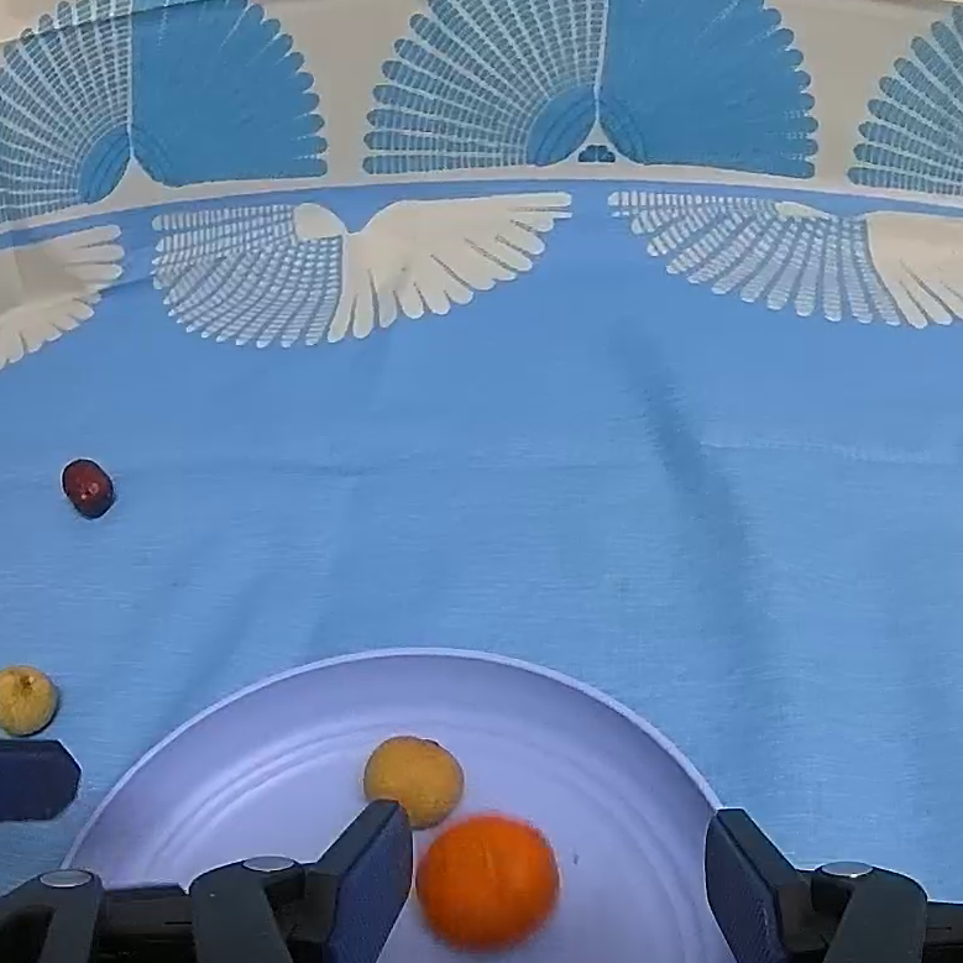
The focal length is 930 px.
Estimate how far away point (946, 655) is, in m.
0.291
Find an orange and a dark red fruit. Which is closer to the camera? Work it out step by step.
Orange: pixel (488, 882), depth ~ 22.8 cm
Dark red fruit: pixel (89, 491), depth ~ 37.8 cm
Depths: 22.8 < 37.8
Closer: orange
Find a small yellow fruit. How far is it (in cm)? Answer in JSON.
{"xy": [21, 697], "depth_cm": 29.6}
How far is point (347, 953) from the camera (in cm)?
9.4
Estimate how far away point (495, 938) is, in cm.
22.9
